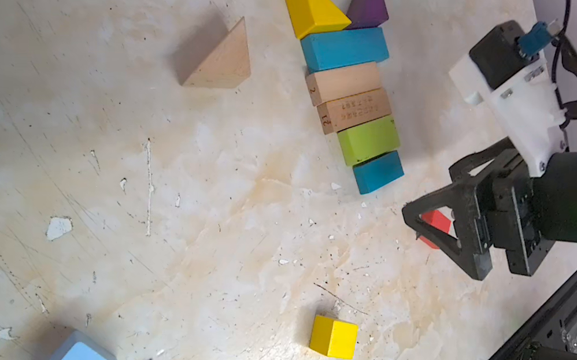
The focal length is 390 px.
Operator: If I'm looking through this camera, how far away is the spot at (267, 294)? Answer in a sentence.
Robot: Its depth is about 294 mm.
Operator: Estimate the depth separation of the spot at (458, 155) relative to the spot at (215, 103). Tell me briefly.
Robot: Close to 143 mm.
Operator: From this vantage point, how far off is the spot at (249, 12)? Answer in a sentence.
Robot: I'd estimate 313 mm.
